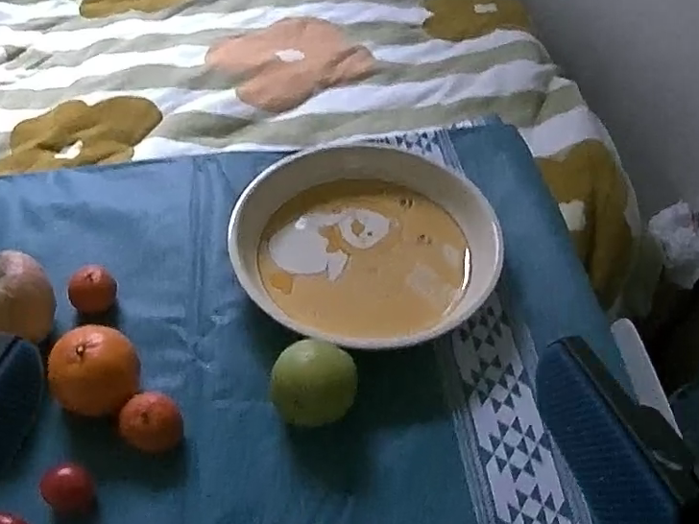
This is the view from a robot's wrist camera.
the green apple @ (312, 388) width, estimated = 5.0 cm
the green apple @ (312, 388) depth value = 32.1 cm
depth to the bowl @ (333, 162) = 49.6 cm
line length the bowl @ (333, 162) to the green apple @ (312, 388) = 22.1 cm
